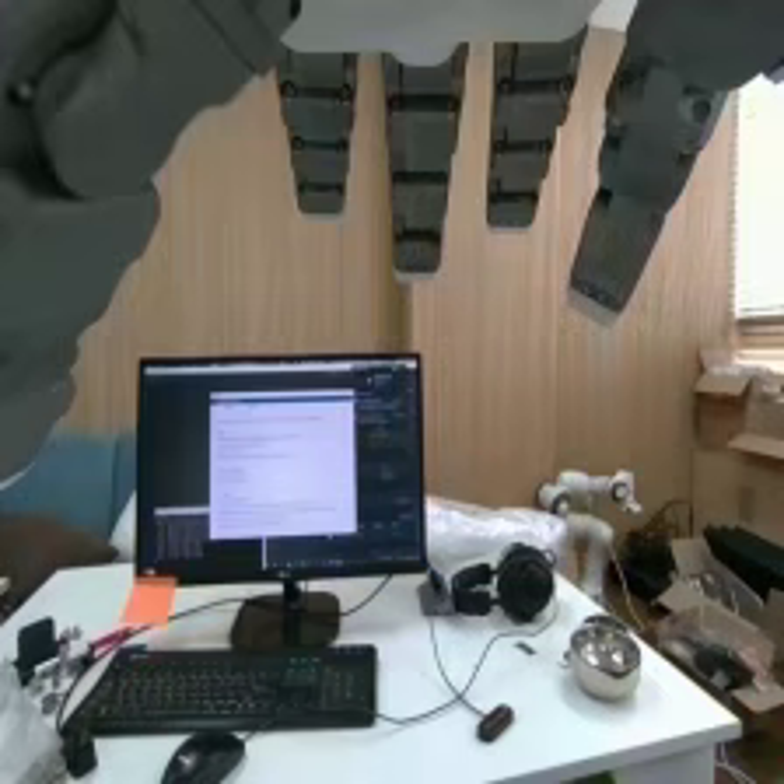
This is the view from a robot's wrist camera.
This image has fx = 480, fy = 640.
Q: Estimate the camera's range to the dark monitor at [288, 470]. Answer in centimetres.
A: 92.6 cm.
